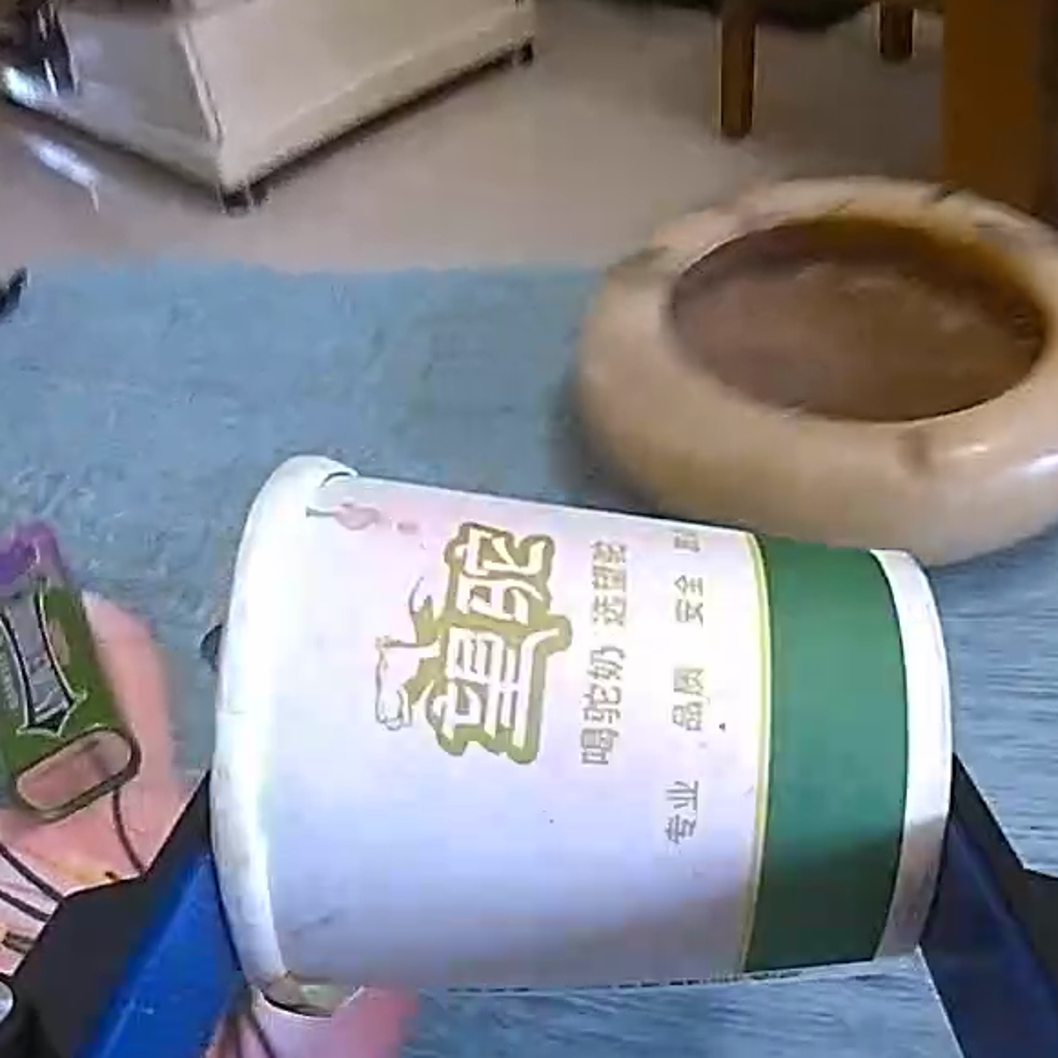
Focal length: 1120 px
> Is the cream ashtray at (860, 368) closer to the image's right edge than to its left edge?
yes
> Suppose the paper cup at (578, 751) is rotated so it points at the cream ashtray at (860, 368). Does it then point right or left in the camera's view?
right
